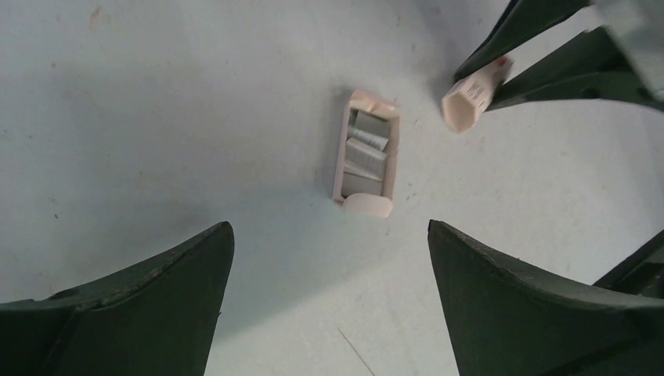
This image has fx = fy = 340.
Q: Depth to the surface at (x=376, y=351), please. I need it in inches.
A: 7.4 inches.
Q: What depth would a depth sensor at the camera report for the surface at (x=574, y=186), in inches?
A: 11.3 inches.
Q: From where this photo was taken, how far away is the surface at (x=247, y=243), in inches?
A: 6.4 inches.
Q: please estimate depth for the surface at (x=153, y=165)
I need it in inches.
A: 5.9 inches.
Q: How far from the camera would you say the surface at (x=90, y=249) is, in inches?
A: 5.4 inches.
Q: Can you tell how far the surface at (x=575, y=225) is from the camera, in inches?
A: 11.1 inches.
